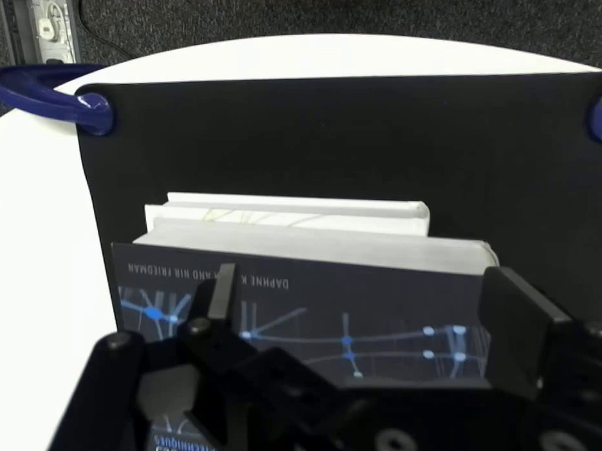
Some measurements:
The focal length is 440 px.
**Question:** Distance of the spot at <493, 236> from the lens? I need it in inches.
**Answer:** Roughly 11.3 inches.

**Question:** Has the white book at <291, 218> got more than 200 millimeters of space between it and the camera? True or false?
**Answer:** True.

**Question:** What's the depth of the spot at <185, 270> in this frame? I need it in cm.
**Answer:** Roughly 24.7 centimeters.

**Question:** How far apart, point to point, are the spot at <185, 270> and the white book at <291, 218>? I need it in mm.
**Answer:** Roughly 85 millimeters.

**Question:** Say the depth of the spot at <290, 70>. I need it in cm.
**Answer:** Roughly 27.8 centimeters.

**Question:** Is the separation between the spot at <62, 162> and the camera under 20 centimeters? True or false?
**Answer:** False.

